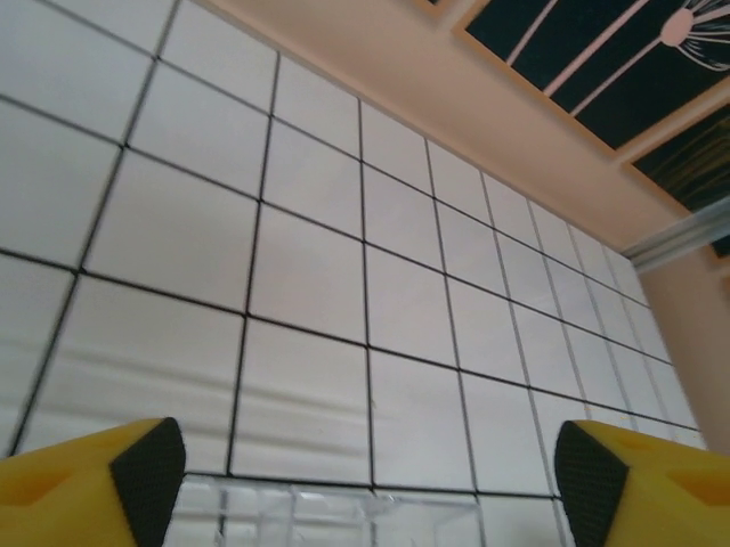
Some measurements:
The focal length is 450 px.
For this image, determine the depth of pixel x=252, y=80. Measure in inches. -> I'd estimate 16.2 in.
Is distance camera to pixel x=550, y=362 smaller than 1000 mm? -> Yes.
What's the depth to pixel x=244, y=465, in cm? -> It's about 25.5 cm away.
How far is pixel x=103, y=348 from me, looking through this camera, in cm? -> 23.9 cm.
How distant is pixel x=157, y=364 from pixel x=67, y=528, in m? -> Close to 0.207 m.
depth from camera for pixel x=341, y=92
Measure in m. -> Roughly 0.489 m from the viewpoint.
